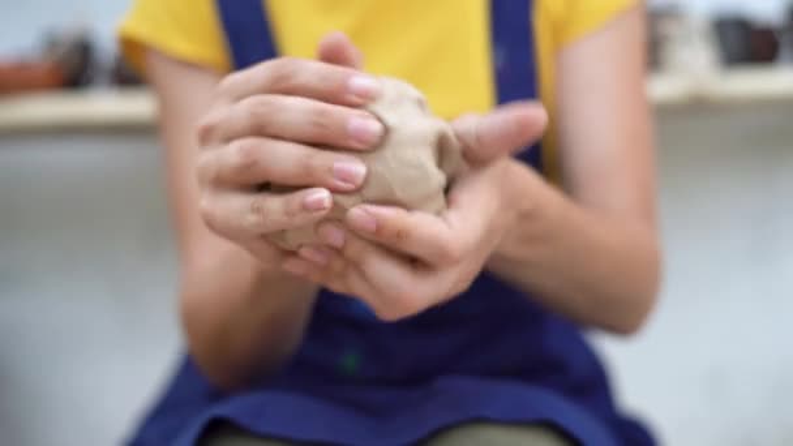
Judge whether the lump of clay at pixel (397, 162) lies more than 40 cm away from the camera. yes
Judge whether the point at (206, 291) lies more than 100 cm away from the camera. no
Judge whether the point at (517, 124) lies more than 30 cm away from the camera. yes
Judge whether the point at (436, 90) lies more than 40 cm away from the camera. yes
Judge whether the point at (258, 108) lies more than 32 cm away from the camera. yes
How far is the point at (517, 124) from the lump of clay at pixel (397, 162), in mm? 55 mm
